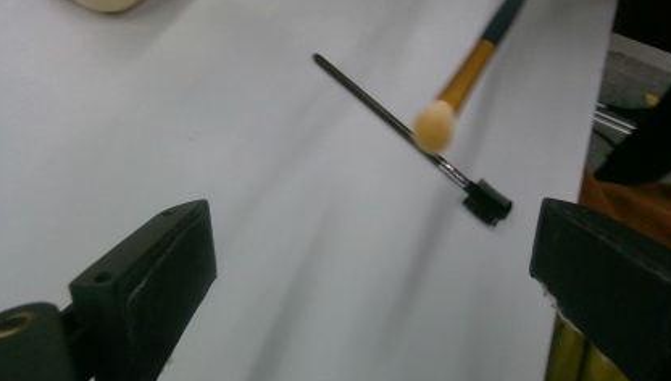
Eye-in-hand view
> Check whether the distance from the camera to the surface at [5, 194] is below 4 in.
No
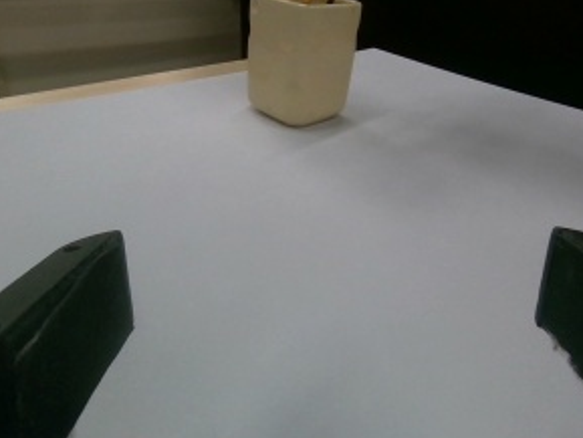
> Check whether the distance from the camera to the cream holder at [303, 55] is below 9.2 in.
No
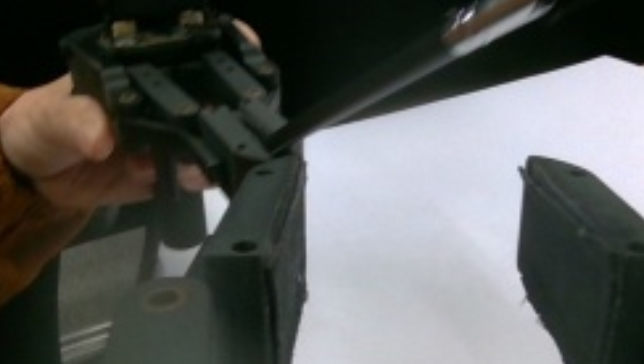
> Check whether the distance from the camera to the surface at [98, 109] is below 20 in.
Yes
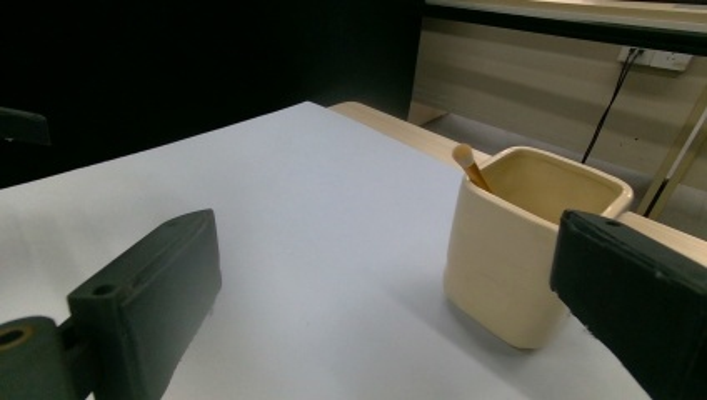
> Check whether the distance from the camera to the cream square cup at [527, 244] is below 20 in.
Yes
